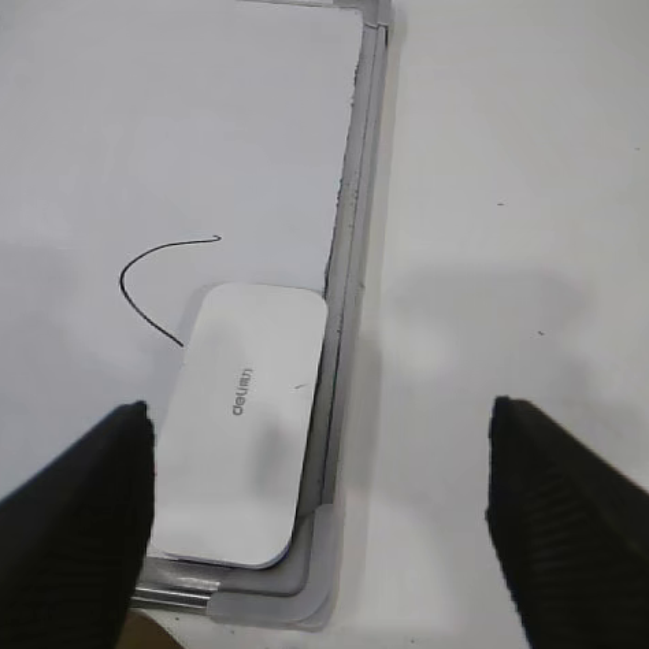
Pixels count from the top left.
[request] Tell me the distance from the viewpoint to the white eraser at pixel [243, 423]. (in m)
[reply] 0.290 m
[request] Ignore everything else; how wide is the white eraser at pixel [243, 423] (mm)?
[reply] 62 mm
